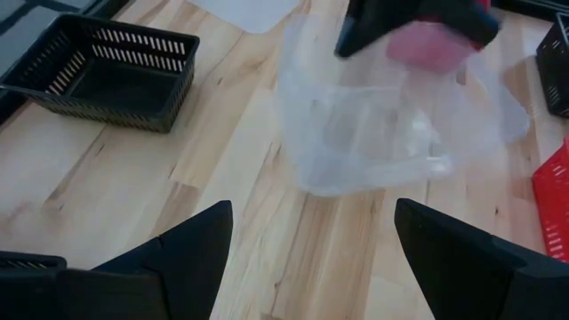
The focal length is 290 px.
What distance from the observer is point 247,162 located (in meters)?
0.30

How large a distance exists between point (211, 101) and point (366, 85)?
197 mm

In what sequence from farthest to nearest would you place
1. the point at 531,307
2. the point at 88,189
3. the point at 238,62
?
the point at 238,62 > the point at 88,189 > the point at 531,307

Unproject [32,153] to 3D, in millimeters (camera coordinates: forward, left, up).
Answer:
(284, 254, 10)

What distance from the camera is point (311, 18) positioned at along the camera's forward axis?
426mm

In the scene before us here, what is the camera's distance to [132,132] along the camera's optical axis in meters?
0.31

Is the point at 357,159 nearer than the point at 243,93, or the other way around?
the point at 357,159

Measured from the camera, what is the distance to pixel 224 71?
360mm

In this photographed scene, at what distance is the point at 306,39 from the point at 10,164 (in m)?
0.36

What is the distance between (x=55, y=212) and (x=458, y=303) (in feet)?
1.04

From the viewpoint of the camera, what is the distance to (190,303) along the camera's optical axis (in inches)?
2.83

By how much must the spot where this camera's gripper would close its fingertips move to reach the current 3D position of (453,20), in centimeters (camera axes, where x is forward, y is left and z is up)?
(6.5, -9.2, 10.7)

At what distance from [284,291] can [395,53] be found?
1.102 feet

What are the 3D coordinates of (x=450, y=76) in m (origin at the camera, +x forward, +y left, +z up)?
(0.396, -0.226, 0.120)

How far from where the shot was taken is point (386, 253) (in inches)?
10.65

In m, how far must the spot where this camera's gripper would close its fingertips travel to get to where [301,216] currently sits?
0.17

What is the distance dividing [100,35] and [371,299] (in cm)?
39.1

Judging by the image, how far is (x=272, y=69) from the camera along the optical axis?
0.37m

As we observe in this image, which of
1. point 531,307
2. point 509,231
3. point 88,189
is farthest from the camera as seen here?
point 509,231

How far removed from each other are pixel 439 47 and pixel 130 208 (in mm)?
400

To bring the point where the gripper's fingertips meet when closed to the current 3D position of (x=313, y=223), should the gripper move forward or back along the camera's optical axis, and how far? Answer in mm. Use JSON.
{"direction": "forward", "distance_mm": 168}

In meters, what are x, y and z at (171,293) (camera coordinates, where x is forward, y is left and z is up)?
(0.063, 0.025, -0.029)

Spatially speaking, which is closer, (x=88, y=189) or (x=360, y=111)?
(x=88, y=189)

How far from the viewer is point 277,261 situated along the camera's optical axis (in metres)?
0.26

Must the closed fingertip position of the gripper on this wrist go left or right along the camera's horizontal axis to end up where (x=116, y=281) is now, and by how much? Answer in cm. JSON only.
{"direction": "left", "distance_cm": 3.8}

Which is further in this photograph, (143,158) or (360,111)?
(360,111)

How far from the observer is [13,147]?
0.935 feet
